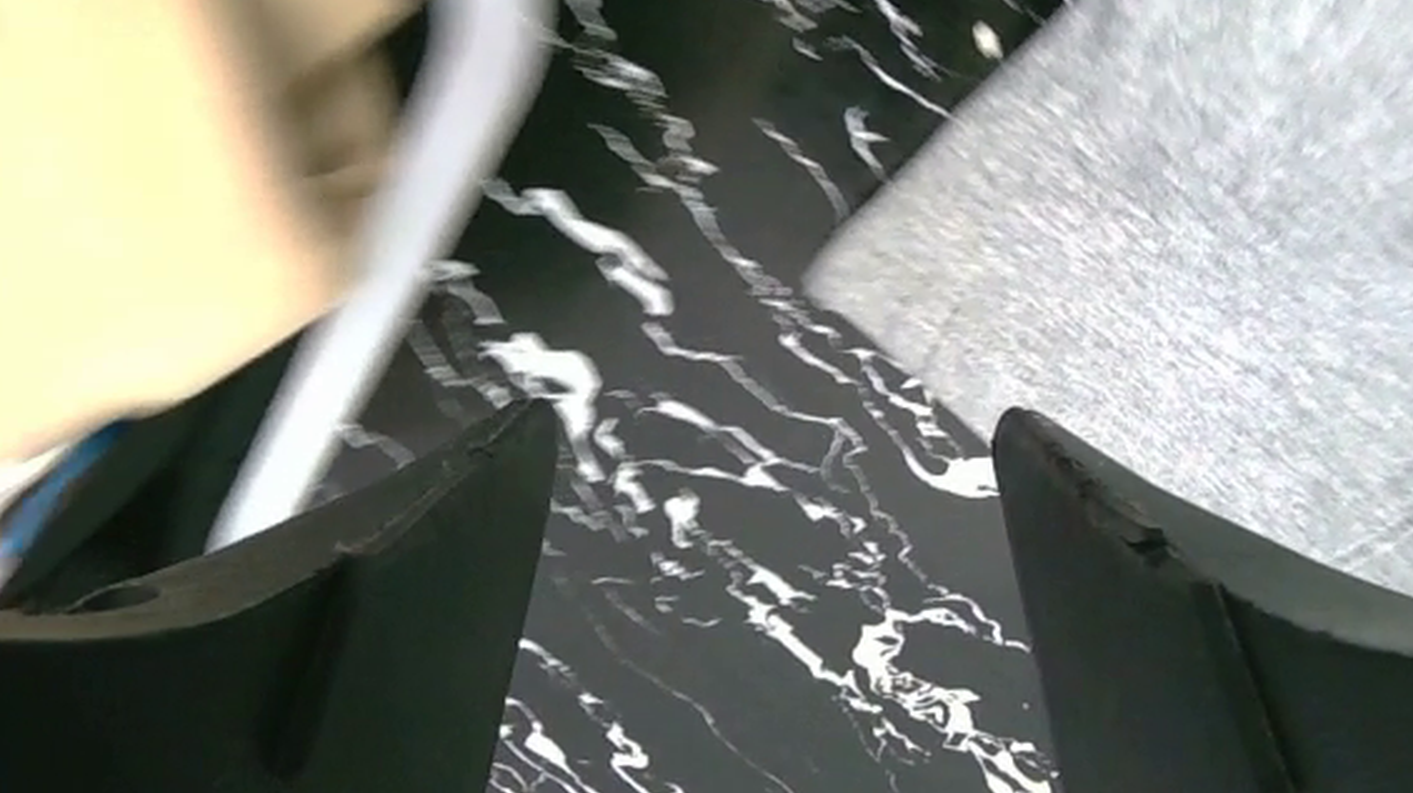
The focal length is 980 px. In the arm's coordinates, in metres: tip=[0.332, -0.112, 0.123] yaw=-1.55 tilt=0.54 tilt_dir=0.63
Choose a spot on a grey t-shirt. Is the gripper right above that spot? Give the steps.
Grey t-shirt: at (1251, 223)
Where the gripper would land: (927, 202)
Error right in the image ≈ 0.076 m
Error up in the image ≈ 0.004 m
Image right, in the arm's axes = (cos(yaw), sin(yaw)) = (cos(-1.55), sin(-1.55)) = (0.021, -1.000)
Image up, in the arm's axes = (-sin(yaw), cos(yaw)) = (1.000, 0.021)
Move = error right * image right + error up * image up = 0.076 * (0.021, -1.000) + 0.004 * (1.000, 0.021) = (0.006, -0.076) m
Goal = tip + move = (0.332, -0.112) + (0.006, -0.076) = (0.338, -0.188) m
Distance to move = sqrt(0.006^2 + (-0.076)^2) = 0.076 m
Lined up (within 0.02 m)? 0.076 >= 0.02, so no
